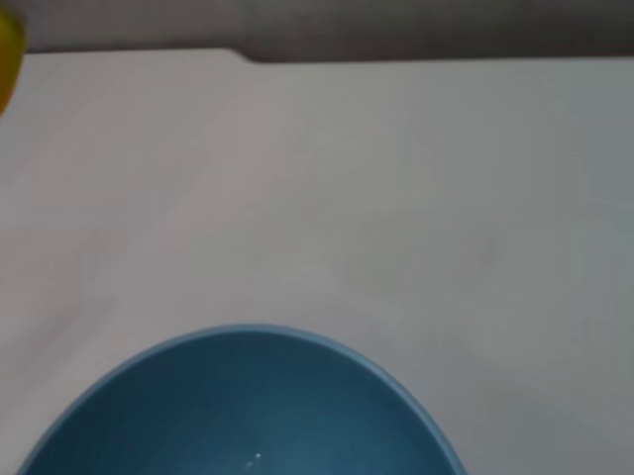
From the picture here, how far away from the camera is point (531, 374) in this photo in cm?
30.0

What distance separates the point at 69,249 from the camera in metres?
0.471

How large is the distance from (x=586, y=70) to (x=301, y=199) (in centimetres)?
22.2

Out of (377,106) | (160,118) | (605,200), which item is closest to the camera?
(605,200)

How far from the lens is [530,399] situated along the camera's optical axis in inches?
11.50

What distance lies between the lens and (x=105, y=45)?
679 mm

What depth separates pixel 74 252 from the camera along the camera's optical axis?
0.466 m

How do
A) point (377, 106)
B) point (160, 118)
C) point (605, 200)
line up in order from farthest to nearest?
1. point (160, 118)
2. point (377, 106)
3. point (605, 200)

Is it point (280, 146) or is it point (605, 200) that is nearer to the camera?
point (605, 200)

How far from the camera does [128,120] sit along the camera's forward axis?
22.45 inches

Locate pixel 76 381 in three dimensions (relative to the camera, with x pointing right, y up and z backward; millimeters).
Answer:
(-157, -91, -384)

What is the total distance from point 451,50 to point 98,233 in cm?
32.7

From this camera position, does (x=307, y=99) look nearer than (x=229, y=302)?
No

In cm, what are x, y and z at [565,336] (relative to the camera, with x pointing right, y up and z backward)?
(12.3, -5.0, -30.7)

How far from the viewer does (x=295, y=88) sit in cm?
52.3

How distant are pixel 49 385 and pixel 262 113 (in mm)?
268

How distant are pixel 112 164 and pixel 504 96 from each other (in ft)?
1.088

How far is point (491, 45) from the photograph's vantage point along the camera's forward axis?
49.4 centimetres

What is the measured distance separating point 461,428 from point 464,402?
1.4 centimetres

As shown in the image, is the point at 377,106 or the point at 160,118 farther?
the point at 160,118

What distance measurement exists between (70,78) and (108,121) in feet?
0.411

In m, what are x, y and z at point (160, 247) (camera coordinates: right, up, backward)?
(-0.120, -0.007, -0.442)

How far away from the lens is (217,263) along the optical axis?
414 mm
